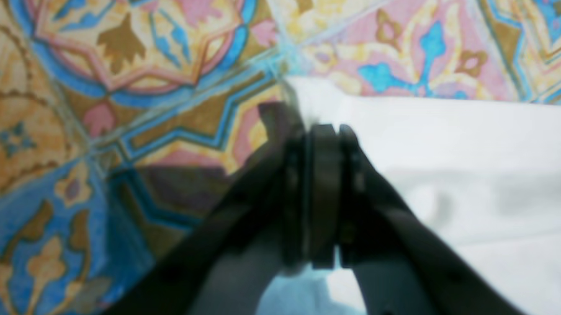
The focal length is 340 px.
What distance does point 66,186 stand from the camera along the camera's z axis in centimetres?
13.4

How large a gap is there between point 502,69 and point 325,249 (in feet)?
0.430

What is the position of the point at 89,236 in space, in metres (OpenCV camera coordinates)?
(-0.070, 0.030, 0.133)

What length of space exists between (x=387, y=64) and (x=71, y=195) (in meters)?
0.138

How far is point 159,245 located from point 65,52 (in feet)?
0.267

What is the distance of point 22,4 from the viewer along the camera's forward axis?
5.43 inches

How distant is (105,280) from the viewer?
0.434 ft

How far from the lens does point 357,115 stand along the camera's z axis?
138 mm

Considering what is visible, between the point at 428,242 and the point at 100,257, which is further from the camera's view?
the point at 100,257

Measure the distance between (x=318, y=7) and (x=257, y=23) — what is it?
2.7 centimetres

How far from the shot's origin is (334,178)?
9.5cm

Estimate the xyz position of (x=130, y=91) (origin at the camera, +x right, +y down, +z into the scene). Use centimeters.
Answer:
(-5.7, -2.5, 13.9)

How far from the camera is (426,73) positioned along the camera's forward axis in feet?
0.493

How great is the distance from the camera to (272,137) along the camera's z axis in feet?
0.464

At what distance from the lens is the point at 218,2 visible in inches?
5.63

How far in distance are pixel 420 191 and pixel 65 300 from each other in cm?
14.2

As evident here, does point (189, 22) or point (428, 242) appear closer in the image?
point (428, 242)

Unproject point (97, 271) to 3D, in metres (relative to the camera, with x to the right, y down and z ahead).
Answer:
(-0.067, 0.042, 0.132)

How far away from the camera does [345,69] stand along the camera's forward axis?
0.479ft

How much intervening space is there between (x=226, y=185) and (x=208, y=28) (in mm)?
64
